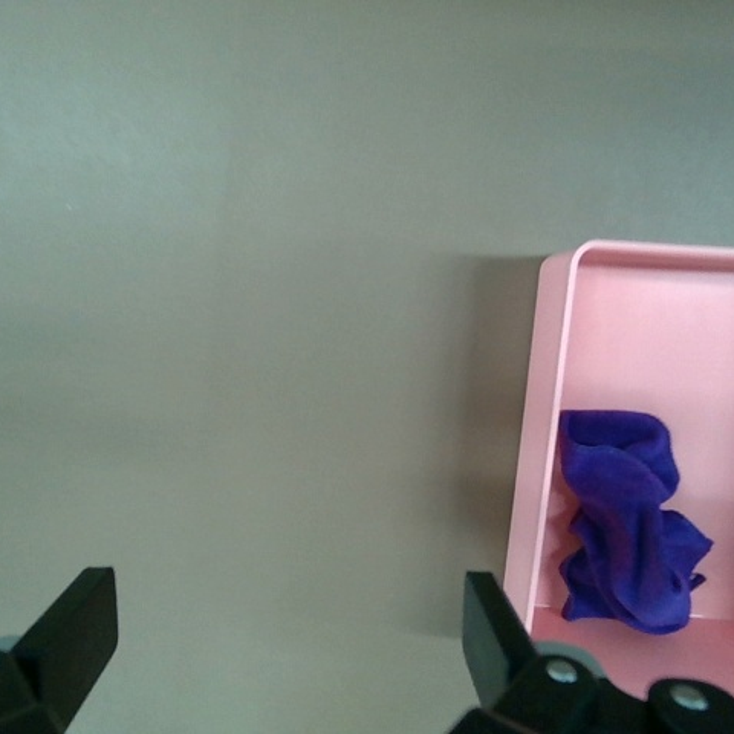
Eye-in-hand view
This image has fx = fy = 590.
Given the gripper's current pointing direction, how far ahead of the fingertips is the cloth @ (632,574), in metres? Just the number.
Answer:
0.256
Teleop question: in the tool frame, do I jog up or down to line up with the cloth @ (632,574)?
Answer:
down
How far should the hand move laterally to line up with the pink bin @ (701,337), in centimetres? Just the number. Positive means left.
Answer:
-30.0
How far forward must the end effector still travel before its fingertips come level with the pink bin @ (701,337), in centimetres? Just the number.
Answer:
30.0
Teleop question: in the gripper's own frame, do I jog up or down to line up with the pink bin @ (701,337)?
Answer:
up
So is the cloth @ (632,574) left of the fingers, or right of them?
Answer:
right
